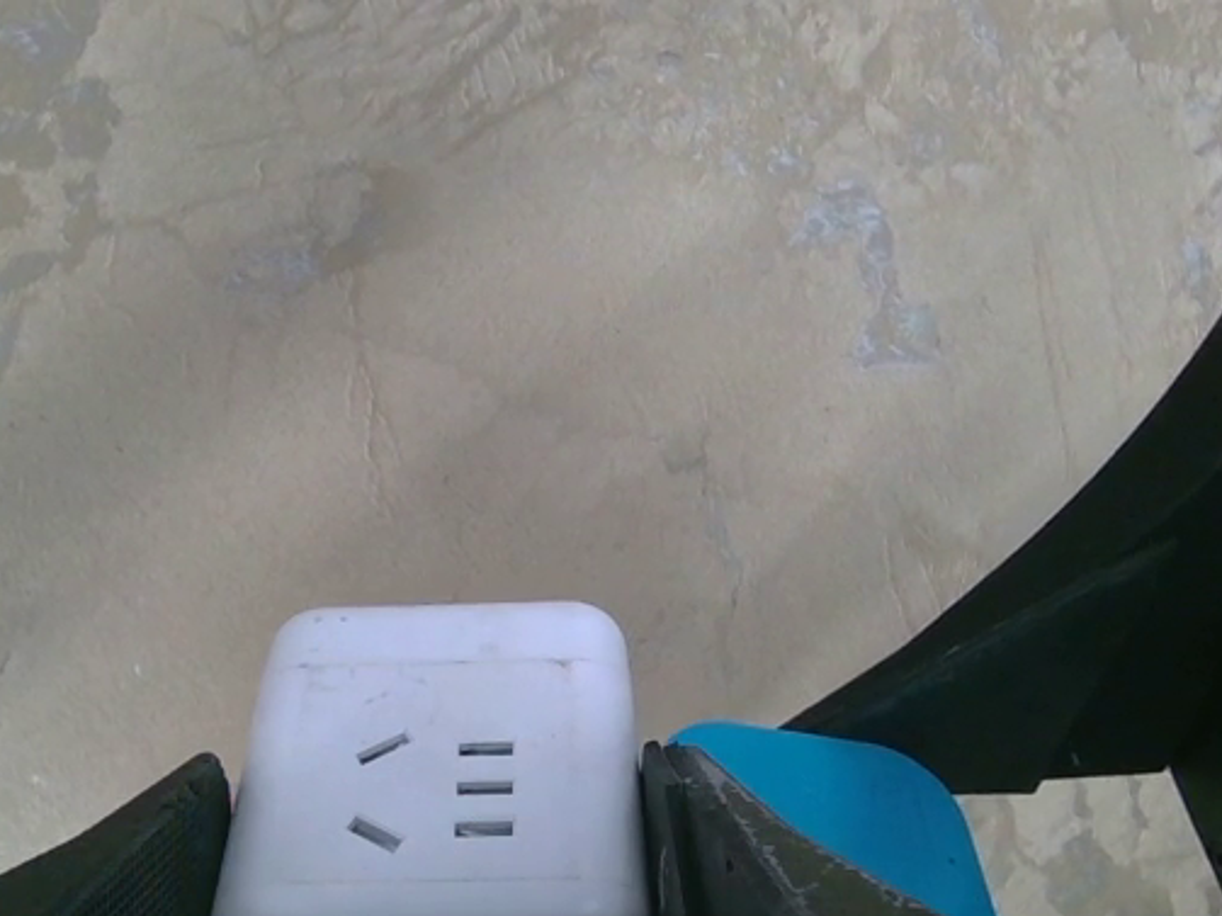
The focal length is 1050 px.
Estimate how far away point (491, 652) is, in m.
0.15
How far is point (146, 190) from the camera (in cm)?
24.9
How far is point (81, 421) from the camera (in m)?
0.24
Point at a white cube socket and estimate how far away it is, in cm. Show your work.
Position in the image: (431, 868)
Endpoints: (228, 850), (639, 845)
Size in the image = √((639 - 228)² + (850 - 845)²) = 411 px
Actual size ≈ 5.3 cm
Depth = focal length × actual size / size in the image = 1050 × 5.3 / 411 = 13.5 cm
